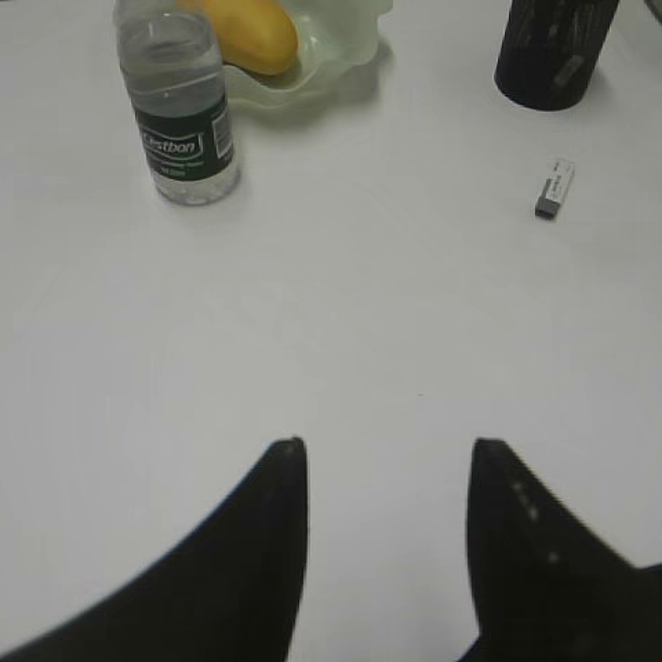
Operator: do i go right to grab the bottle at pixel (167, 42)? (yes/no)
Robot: no
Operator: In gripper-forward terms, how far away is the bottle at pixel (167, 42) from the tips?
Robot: 0.315 metres
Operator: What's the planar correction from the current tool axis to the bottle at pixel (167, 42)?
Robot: left by 0.124 metres and up by 0.079 metres
